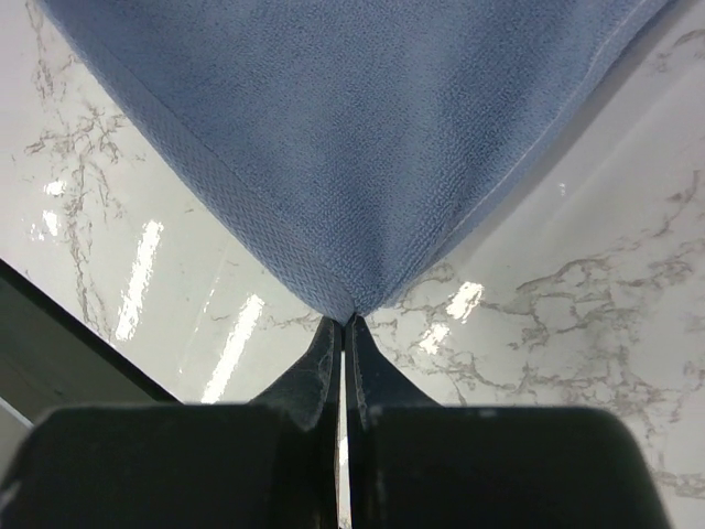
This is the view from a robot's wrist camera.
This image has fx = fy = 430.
| range to pixel (333,406) | 7.7 centimeters |
| camera-to-pixel (538,168) distance | 15.9 centimeters |
| camera-to-pixel (679,446) distance | 17.5 centimeters |
| shallower of pixel (39,100) and pixel (660,274) | Pixel (660,274) |
| camera depth of pixel (635,112) | 14.3 centimeters |
| distance from camera to pixel (17,194) | 26.6 centimeters |
